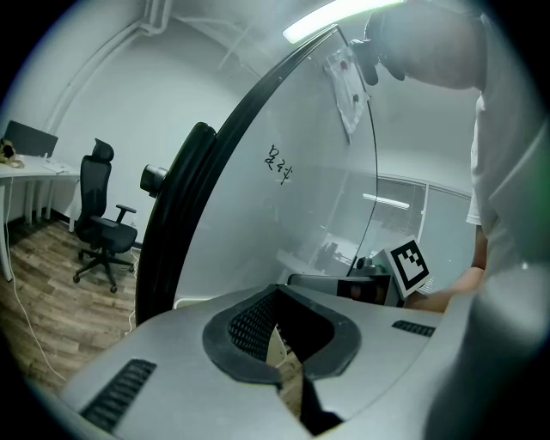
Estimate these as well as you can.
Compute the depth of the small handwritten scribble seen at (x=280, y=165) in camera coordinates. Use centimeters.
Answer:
About 15.5 centimeters from the camera.
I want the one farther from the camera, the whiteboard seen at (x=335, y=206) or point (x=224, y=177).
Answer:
It would be the whiteboard seen at (x=335, y=206).
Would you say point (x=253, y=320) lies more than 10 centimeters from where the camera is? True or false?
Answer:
false
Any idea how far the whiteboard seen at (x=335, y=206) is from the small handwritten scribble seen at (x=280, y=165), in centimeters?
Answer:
Around 22.6 centimeters.
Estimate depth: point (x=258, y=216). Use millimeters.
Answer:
Roughly 156 millimeters.
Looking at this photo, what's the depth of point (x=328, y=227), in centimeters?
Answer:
Close to 32.5 centimeters.
